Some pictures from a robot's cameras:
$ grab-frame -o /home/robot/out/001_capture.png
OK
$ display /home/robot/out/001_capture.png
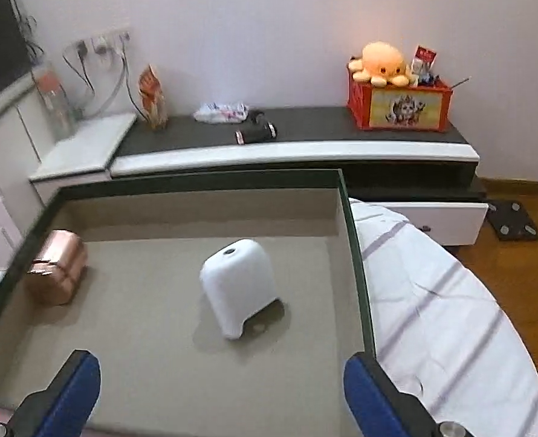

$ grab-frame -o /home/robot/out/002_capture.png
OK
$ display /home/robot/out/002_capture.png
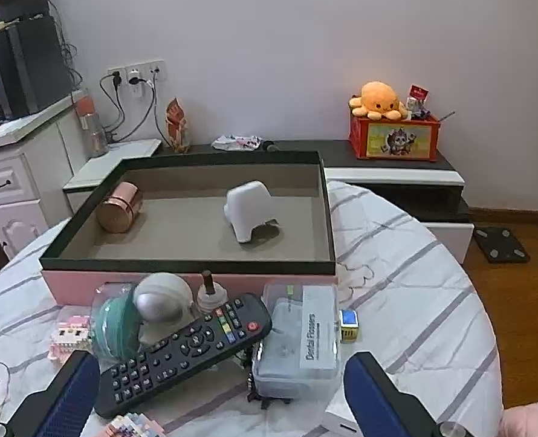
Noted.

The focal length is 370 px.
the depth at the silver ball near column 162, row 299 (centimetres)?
27.0 cm.

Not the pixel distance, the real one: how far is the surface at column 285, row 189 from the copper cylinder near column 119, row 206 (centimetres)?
22.0 cm.

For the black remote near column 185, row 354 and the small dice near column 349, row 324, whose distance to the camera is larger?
The small dice.

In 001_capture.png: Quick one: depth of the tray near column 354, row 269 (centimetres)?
25.7 cm.

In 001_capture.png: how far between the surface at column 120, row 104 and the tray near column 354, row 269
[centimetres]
132.7 cm.

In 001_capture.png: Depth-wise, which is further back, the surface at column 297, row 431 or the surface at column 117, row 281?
The surface at column 117, row 281.

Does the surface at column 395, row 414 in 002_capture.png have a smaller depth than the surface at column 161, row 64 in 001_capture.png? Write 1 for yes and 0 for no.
1

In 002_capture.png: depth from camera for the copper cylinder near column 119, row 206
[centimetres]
42.2 cm.

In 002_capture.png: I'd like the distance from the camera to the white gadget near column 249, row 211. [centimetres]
40.0 cm.

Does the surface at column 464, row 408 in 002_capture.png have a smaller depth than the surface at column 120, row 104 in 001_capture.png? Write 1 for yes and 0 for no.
1

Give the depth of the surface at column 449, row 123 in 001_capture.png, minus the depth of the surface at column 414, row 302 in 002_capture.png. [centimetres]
90.5 cm.

